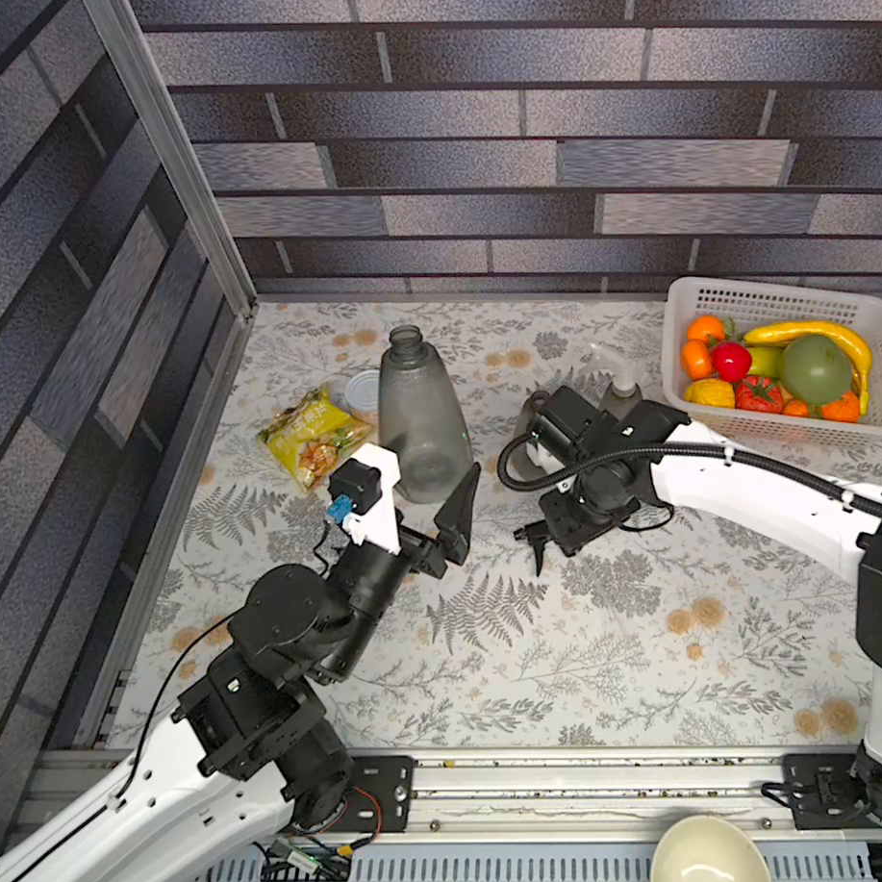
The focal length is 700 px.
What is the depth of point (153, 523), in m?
1.01
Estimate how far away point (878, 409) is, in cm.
102.8
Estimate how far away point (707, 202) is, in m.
1.13
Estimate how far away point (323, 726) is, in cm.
69.0
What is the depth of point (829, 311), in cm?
111.2
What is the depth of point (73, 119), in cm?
83.0
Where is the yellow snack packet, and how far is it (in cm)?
(309, 437), 100.5 cm
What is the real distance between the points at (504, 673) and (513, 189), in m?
0.71
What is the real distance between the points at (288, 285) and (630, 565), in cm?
78.2
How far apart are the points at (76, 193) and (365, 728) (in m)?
0.71
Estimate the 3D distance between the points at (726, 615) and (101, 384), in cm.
84.2
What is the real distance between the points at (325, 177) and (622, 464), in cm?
73.7
